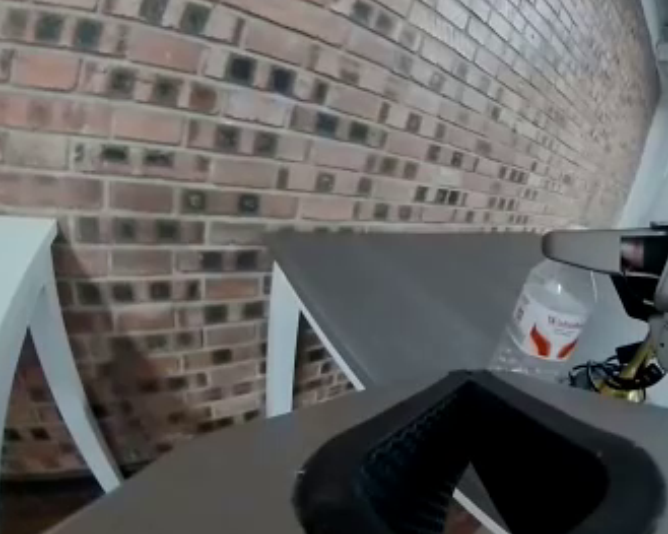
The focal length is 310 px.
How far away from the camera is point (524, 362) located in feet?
0.803

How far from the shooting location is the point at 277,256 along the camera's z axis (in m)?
0.601

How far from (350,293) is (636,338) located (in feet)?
1.989

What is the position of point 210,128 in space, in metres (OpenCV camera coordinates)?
(-0.230, -0.229, 0.528)

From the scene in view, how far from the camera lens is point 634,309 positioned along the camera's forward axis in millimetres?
155

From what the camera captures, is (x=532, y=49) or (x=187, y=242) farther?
(x=532, y=49)

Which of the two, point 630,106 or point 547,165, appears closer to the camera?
point 547,165

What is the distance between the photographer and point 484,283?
0.616 meters

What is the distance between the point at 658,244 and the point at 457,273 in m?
0.530

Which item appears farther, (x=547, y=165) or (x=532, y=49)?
(x=547, y=165)

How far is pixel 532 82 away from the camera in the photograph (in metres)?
0.765

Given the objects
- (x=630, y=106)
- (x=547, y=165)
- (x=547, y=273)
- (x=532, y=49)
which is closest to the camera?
(x=547, y=273)

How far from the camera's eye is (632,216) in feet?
6.474

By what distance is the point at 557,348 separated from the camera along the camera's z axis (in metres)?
0.222

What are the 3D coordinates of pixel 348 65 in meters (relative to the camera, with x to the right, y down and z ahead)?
(0.003, -0.400, 0.552)

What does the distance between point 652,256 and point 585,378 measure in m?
0.277

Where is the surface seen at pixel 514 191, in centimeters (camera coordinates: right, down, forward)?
(67.8, -27.9, 100.4)

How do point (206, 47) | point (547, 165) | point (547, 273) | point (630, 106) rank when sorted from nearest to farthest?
point (547, 273), point (206, 47), point (547, 165), point (630, 106)

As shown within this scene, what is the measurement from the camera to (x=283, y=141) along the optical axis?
59.0cm

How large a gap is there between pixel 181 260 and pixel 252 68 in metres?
0.379

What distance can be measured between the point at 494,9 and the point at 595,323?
88.0 cm

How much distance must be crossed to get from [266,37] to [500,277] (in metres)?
0.707

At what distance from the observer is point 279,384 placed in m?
0.812
